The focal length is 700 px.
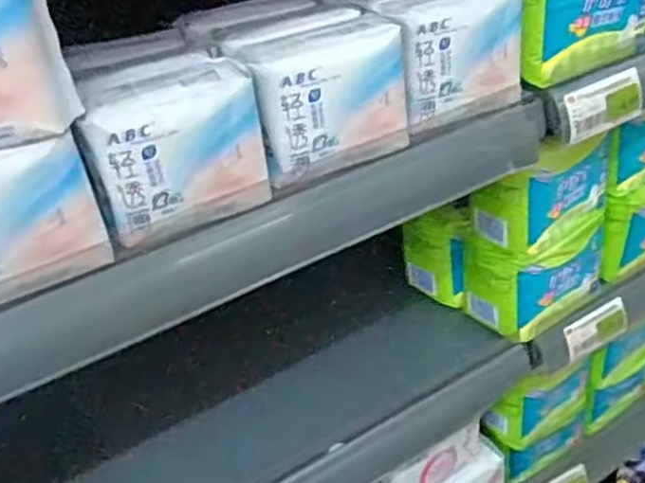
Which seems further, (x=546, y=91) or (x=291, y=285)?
(x=291, y=285)

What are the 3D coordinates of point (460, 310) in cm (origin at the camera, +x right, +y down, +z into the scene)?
(14.1, 7.0, 70.9)

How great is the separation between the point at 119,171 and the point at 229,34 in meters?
0.134

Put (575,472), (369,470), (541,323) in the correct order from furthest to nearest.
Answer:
(575,472)
(541,323)
(369,470)

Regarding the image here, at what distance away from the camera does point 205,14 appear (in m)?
0.502

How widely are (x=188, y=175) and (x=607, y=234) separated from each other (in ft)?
1.463

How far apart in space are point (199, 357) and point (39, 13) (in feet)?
1.256

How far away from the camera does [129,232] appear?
408mm

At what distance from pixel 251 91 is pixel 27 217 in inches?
5.43

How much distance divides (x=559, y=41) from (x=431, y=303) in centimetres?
30.5

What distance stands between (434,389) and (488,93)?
276mm

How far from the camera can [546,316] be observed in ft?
2.163

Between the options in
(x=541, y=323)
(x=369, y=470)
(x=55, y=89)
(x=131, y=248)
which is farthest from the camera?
(x=541, y=323)

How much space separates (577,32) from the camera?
52.1cm

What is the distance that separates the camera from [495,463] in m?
0.748

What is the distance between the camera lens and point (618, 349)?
0.789m

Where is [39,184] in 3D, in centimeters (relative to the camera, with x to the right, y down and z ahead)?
(-14.4, -2.9, 35.7)

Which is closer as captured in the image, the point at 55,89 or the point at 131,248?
the point at 55,89

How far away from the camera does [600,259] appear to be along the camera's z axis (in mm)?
678

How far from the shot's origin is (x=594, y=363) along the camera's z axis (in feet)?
2.566

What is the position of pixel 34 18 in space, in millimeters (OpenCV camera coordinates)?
(-134, -104, 326)

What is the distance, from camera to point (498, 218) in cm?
60.0
